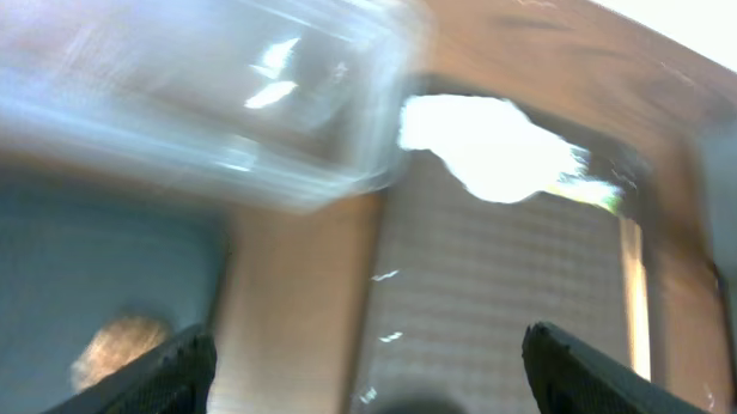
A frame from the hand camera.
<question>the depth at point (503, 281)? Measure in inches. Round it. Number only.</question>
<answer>13</answer>
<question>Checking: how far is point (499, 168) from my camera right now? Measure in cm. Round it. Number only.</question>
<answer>35</answer>
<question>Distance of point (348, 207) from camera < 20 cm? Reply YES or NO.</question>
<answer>NO</answer>
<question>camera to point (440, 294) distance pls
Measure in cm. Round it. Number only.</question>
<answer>31</answer>
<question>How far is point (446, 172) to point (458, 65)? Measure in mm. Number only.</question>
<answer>116</answer>
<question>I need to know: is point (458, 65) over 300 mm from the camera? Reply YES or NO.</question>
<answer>YES</answer>
